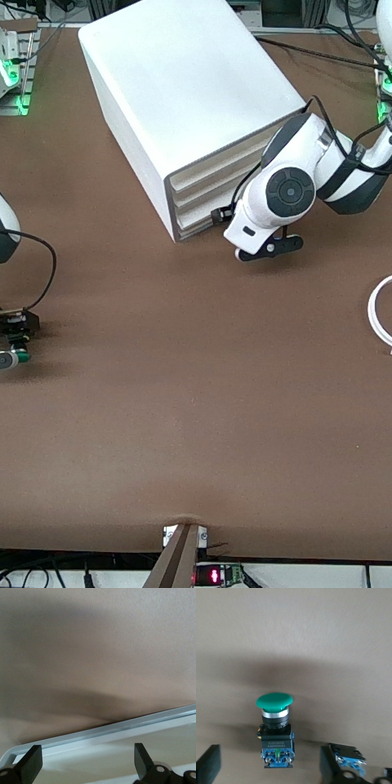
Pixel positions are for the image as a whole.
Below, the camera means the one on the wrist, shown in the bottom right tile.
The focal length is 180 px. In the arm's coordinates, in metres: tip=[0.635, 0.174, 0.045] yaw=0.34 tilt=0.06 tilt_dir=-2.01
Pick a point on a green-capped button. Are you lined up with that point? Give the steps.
Green-capped button: pixel (275, 724)
Where the gripper would land: (274, 739)
Gap right in the picture ≈ 0.002 m
Gap up in the picture ≈ 0.016 m
Picture right, in the arm's axes = (cos(yaw), sin(yaw)) = (cos(0.34), sin(0.34)) = (0.943, 0.333)
Picture up, in the arm's axes = (-sin(yaw), cos(yaw)) = (-0.333, 0.943)
Move = gap right × picture right + gap up × picture up = 0.002 × (0.943, 0.333) + 0.016 × (-0.333, 0.943) = (-0.003, 0.016) m
Target = tip + move = (0.635, 0.174) + (-0.003, 0.016) = (0.632, 0.190) m
Length of the move = √((-0.003)² + 0.016²) = 0.016 m
Lined up (within 0.02 m)? 0.016 < 0.02, so yes
